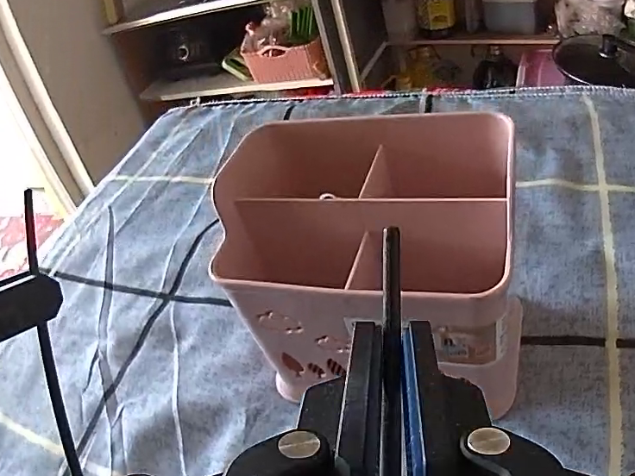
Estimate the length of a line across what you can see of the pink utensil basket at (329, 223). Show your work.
Physical size ≈ 15.4 cm
Opposite edges: (212, 276), (512, 263)
Apparent size = √((512 - 212)² + (276 - 263)²) = 300 px
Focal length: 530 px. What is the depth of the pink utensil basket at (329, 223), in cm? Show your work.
Depth = focal length × physical size / apparent size = 530 × 15.4 / 300 = 27.2 cm
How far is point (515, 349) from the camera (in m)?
0.312
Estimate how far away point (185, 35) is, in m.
1.509
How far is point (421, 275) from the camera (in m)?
0.275
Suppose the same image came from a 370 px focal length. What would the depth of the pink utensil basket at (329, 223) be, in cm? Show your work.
Depth = focal length × physical size / apparent size = 370 × 15.4 / 300 = 19.0 cm
